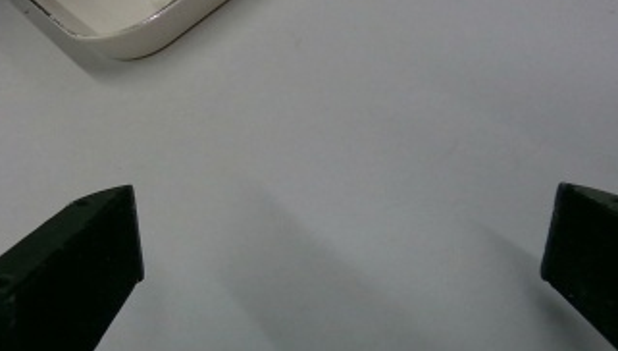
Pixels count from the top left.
Next, the distance between the spot at [326, 81] and the spot at [85, 93]. (in millimeters) Use a full sentence. Answer: The actual distance between the spot at [326, 81] and the spot at [85, 93] is close to 104 mm.
Depth of the spot at [540, 180] from the viewer, in millimeters? Use a full sentence. Answer: The range from the camera to the spot at [540, 180] is 118 mm.
What's the distance between the spot at [595, 159] and the spot at [540, 180], in millimeters? Use a full sentence. Answer: The distance from the spot at [595, 159] to the spot at [540, 180] is 17 mm.
Quick check: how far is the spot at [380, 135] from the spot at [538, 107], in millimeters? Use a full sentence. Answer: Measured in 3D, the distance from the spot at [380, 135] to the spot at [538, 107] is 49 mm.
